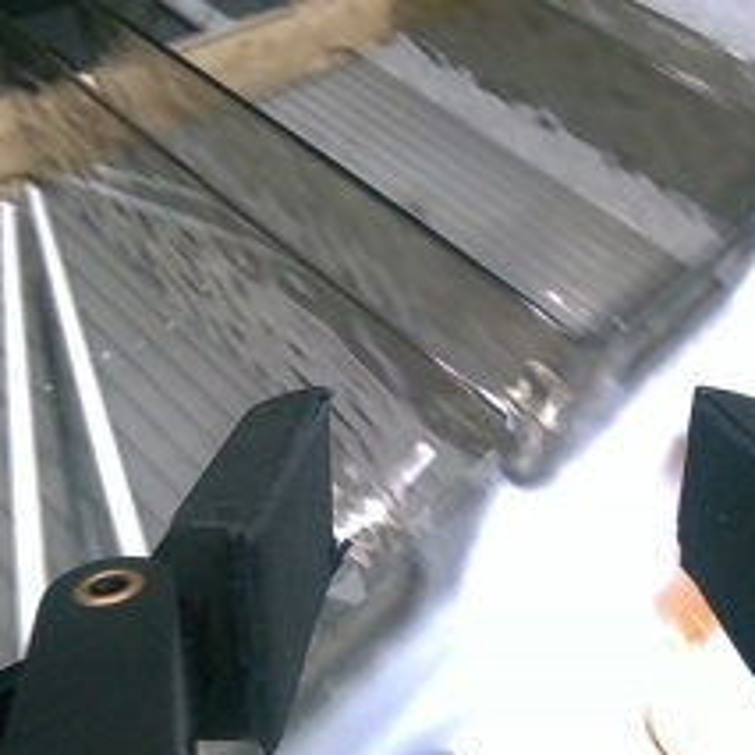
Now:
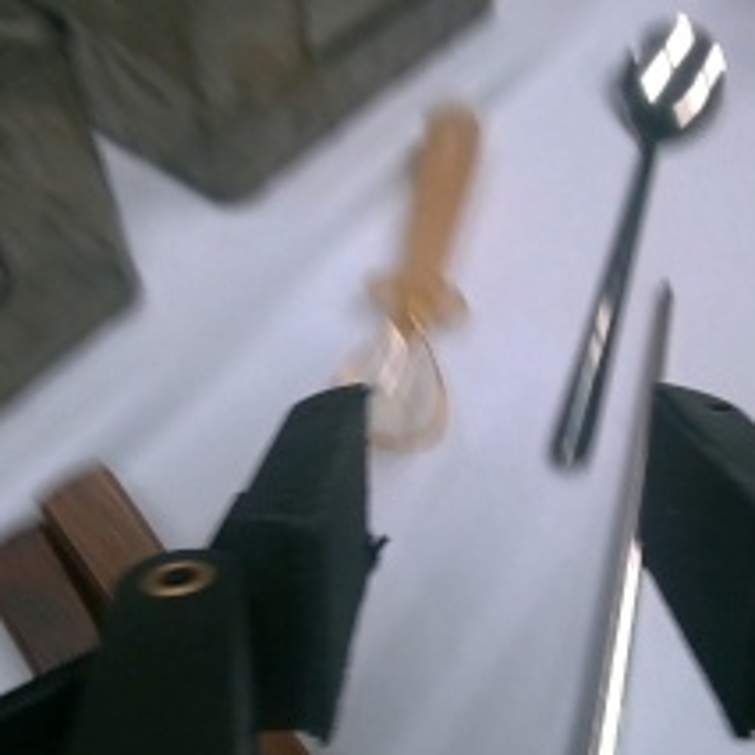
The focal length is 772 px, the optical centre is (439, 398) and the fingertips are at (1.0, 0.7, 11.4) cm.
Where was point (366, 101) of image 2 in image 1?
[633, 389]
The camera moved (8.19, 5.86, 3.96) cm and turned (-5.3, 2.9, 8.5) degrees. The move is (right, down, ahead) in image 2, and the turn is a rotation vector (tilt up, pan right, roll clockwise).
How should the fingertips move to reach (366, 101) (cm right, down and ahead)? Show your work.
Same point in image 1: (633, 389)
Lens distortion: small
With the camera's turn undone = (633, 389) rotated by (5.3, -2.9, -8.5) degrees = (585, 292)
Shift in x = 585 − 366 = 219 px
Pixels from centre = 585 − 439 = 146 px
Depth = (focal length × move right − pixels from centre × move ahead) ÷ shift = (772 × 8.19 − 146 × 3.96) ÷ 219 = (6322.68 − 578.16) ÷ 219 = 5744.52 ÷ 219 = 26.2 cm
Right of the camera = (x − centre x) × depth ÷ focal length = (366 − 439) × 26.2 ÷ 772 = -2.5 cm
Down from the camera = (y − centre y) × depth ÷ focal length = (101 − 398) × 26.2 ÷ 772 = -10.1 cm
Offset = (right, down, depth) − fingertips = (-2.5, -10.1, 26.2) − (1.0, 0.7, 11.4) = (-3.5, -10.8, 14.8) cm
Between the fingers? no
